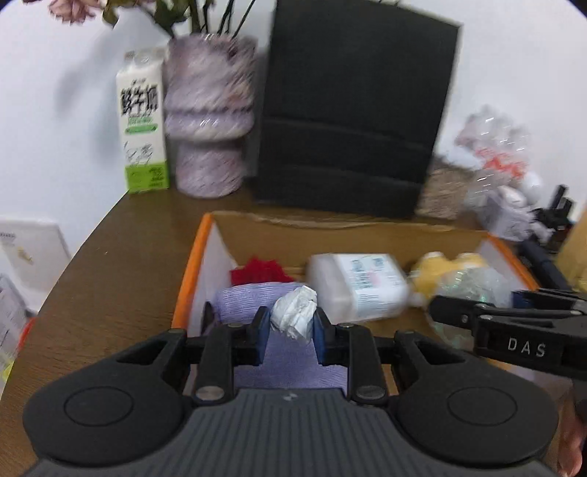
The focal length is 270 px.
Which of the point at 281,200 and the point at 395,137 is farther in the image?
the point at 281,200

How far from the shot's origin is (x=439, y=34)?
242 millimetres

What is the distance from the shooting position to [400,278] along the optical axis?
0.791 ft

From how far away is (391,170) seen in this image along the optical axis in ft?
1.228

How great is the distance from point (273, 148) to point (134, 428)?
0.359 m

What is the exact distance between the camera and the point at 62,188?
1.595 feet

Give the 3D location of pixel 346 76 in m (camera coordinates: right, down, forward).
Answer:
(0.070, -0.216, 0.296)

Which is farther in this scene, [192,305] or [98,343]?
[98,343]

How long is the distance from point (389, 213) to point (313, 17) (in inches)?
12.33

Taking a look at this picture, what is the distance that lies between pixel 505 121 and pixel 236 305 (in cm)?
59.5

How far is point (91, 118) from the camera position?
40.0 cm

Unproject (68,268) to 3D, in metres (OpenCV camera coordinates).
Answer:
(-0.271, 0.028, 0.249)

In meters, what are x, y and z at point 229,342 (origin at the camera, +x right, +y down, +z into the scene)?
(-0.021, 0.032, 0.086)

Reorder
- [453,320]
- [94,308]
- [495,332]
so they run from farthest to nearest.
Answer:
[94,308] > [453,320] > [495,332]

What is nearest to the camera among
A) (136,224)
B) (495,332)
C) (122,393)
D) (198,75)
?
(122,393)

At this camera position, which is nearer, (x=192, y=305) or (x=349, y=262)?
(x=192, y=305)

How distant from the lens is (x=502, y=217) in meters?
0.405

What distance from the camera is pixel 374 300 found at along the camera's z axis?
222mm

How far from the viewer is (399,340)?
8.9 centimetres

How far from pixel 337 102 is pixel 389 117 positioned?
2.97 inches

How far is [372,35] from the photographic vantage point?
260mm

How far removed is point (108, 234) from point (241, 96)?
0.839 ft

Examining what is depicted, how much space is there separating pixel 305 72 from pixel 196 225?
0.244 meters
